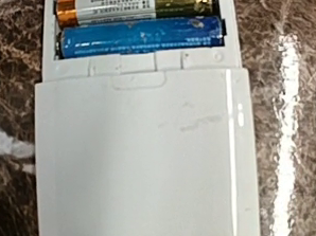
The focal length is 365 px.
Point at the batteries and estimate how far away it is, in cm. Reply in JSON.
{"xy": [142, 38], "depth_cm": 9.0}
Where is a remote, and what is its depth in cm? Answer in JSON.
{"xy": [148, 208], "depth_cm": 8.4}
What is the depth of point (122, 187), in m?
0.085
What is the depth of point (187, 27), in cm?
9.0
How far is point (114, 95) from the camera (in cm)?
8.8
